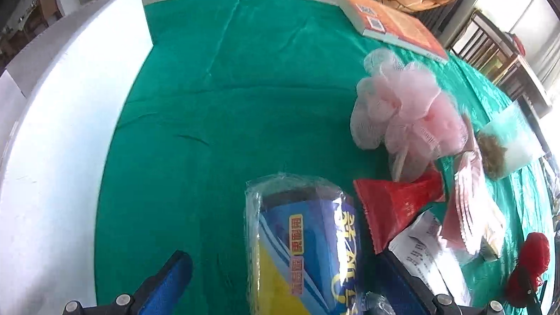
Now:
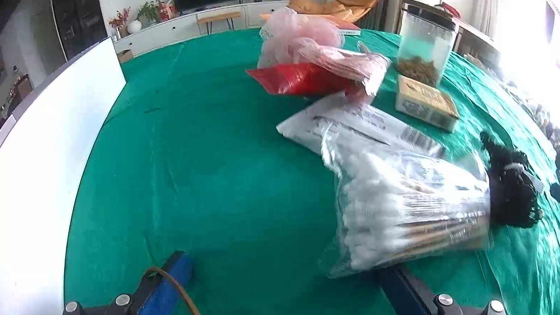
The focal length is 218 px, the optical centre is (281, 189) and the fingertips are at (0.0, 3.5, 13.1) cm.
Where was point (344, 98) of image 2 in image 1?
[438, 225]
